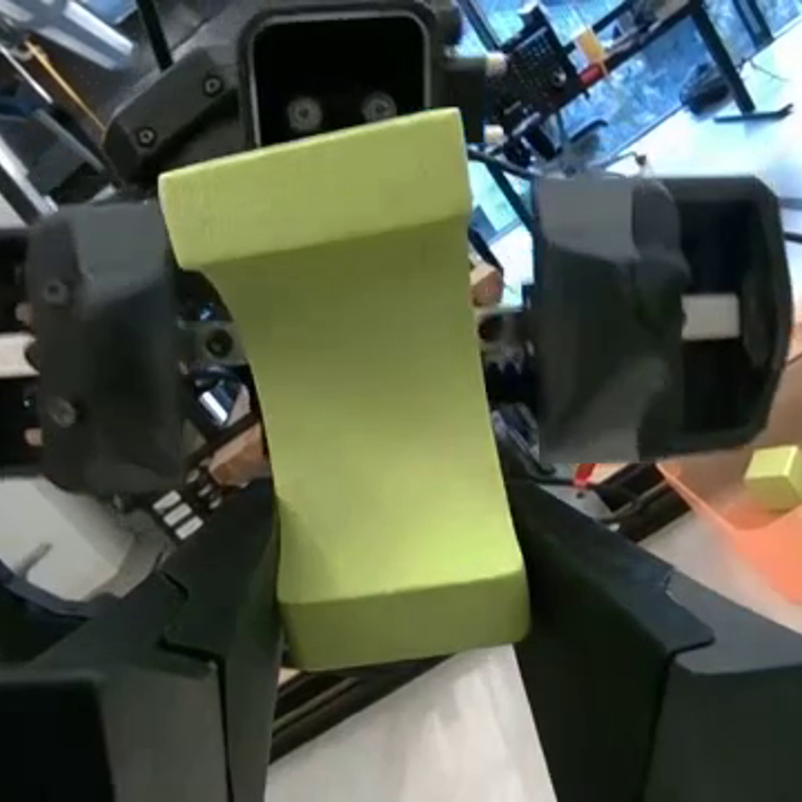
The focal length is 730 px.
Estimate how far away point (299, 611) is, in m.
0.097
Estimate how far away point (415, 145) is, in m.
0.088
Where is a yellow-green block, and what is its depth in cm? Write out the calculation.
Position in the image: (315, 221)
Endpoints: (306, 140), (396, 658)
Span in pixels = √((396 − 306)² + (658 − 140)²) = 526 px
Real span ≈ 6.8 cm
Distance from the camera = focal length × real span ÷ span in pixels = 730 × 6.8 ÷ 526 = 9.4 cm
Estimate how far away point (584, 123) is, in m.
4.139
